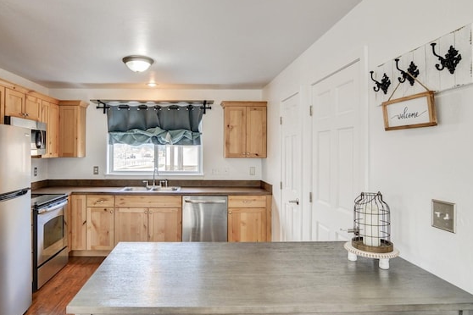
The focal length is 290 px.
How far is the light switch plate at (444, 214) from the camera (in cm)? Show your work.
Edge pixels: (443, 201), (443, 230)
Actual span ≈ 12.3 cm
Span in the image = 230 - 201 = 29 px
Distance from the camera = focal length · actual span / span in the image = 290 · 12.3 / 29 = 123.0 cm
